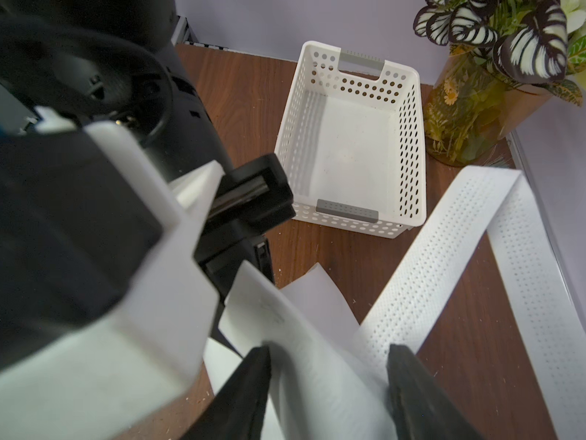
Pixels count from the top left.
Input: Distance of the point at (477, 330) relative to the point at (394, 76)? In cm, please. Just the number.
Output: 42.7
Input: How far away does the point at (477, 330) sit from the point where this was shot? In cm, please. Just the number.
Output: 34.0
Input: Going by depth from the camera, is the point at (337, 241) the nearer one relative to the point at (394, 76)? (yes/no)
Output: yes
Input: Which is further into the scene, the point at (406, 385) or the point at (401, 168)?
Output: point at (401, 168)
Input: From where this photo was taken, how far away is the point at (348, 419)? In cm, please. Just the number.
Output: 7.8
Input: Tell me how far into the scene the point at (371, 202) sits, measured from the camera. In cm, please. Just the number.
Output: 41.2
